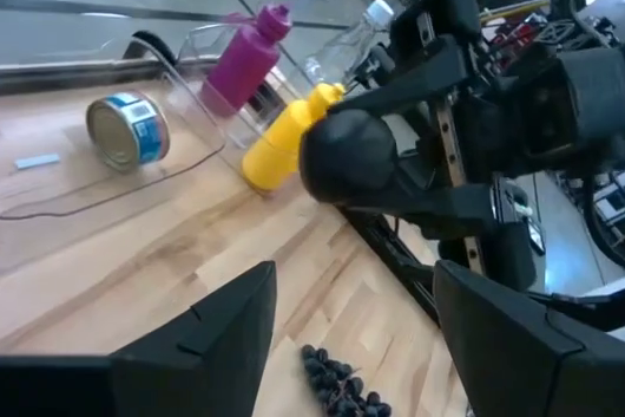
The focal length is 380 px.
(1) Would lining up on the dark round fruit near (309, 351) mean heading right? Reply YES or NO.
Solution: NO
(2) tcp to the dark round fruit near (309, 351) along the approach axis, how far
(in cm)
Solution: The dark round fruit near (309, 351): 28.4 cm.
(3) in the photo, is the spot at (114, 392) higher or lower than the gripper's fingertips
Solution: In the photo, the spot at (114, 392) appears lower than the gripper's fingertips.
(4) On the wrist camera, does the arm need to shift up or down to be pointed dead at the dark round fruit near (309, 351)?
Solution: Down, in its own frame.
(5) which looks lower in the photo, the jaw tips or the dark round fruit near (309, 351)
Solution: In the photo, the dark round fruit near (309, 351) appears lower than the jaw tips.
